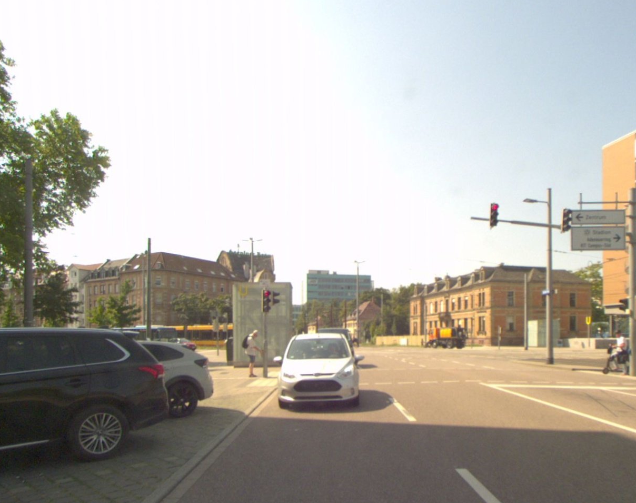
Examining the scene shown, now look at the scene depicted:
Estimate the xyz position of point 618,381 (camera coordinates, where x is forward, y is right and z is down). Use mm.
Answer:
(15956, 10647, 4587)

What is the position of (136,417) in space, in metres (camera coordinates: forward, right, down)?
(5.99, -2.33, 2.15)

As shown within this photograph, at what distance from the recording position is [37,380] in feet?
22.1

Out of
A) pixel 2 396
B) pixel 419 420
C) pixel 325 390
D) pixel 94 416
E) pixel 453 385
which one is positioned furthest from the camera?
pixel 453 385

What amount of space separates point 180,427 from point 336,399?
2949 mm

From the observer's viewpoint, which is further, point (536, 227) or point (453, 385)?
point (536, 227)

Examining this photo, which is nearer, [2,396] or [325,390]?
[2,396]

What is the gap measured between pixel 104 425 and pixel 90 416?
274mm

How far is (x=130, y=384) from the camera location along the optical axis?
5.97 meters

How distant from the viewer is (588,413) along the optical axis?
8.75 m

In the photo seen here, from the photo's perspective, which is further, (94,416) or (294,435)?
(294,435)

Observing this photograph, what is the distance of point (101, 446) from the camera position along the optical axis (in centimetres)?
569

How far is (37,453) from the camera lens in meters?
5.28

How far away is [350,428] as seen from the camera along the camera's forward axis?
7869 millimetres

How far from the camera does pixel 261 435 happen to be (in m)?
7.64

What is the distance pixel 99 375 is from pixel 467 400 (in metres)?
8.13

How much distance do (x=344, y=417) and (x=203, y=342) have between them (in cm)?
6221

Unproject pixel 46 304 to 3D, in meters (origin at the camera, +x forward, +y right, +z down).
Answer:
(27.63, -15.29, 3.19)

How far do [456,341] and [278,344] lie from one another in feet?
158

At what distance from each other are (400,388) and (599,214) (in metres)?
10.4

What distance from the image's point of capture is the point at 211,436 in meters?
7.63

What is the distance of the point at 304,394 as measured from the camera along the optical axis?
871cm

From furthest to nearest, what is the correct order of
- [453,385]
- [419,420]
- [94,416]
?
[453,385] > [419,420] > [94,416]
